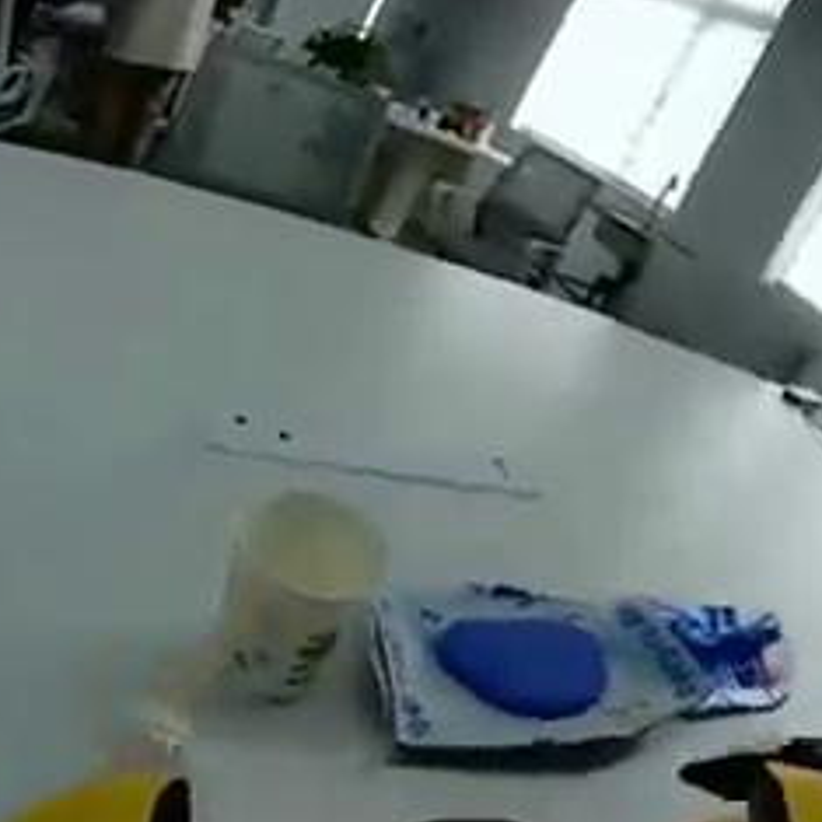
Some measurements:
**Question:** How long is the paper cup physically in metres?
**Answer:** 0.095 m

